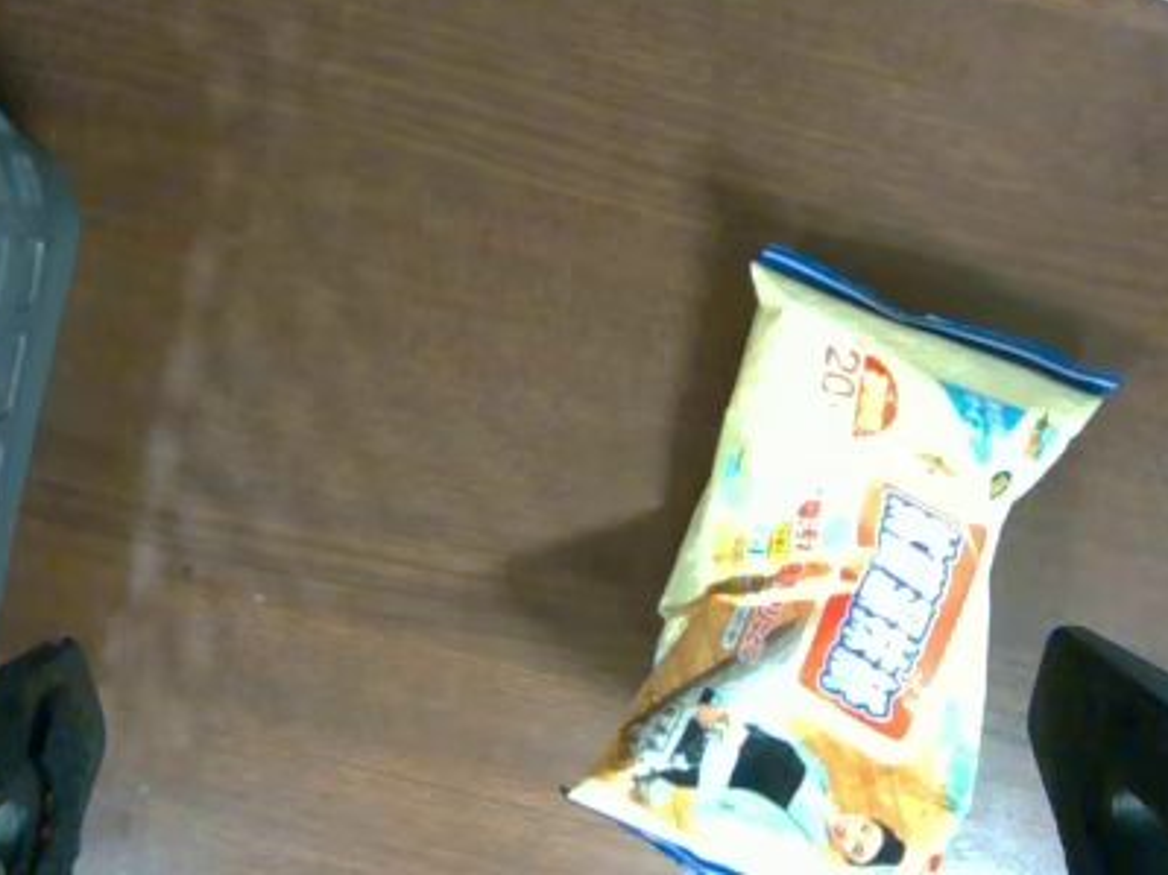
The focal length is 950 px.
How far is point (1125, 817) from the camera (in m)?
0.083
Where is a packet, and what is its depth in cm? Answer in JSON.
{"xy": [788, 762], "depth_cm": 31.1}
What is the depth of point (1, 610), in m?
0.363
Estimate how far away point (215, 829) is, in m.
0.369
